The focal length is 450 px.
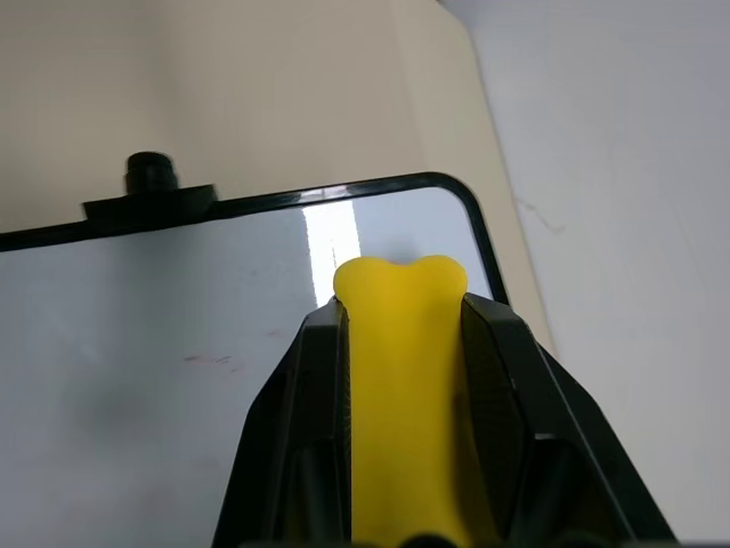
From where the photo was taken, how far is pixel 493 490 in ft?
0.241

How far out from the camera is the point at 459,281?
0.327 feet

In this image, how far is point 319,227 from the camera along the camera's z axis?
12.3 centimetres

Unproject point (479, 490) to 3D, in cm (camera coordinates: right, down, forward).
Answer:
(2.2, 4.0, 8.2)

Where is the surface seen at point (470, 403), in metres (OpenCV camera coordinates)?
(0.022, 0.026, 0.088)

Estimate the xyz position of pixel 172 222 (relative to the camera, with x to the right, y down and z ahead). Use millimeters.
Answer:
(-48, -13, 115)

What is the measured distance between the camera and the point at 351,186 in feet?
0.417

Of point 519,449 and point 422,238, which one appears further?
point 422,238

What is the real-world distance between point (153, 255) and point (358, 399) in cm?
6.4

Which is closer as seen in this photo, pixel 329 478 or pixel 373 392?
pixel 329 478

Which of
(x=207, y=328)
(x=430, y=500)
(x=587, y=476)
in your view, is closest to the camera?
(x=587, y=476)

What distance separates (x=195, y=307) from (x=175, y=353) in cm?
1.2

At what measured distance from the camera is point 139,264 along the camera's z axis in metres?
0.113

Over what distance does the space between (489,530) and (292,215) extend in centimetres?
8.5

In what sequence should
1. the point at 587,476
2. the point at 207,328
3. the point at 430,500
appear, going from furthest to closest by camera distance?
1. the point at 207,328
2. the point at 430,500
3. the point at 587,476

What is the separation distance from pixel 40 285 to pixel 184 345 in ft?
0.122

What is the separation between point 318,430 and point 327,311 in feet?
0.109

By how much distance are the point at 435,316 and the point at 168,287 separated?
67 millimetres

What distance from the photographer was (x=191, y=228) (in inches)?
4.55

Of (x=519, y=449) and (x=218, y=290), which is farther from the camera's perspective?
(x=218, y=290)

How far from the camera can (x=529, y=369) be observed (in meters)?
0.071

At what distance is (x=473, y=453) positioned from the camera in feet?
0.279

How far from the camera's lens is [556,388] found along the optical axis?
6.8 cm
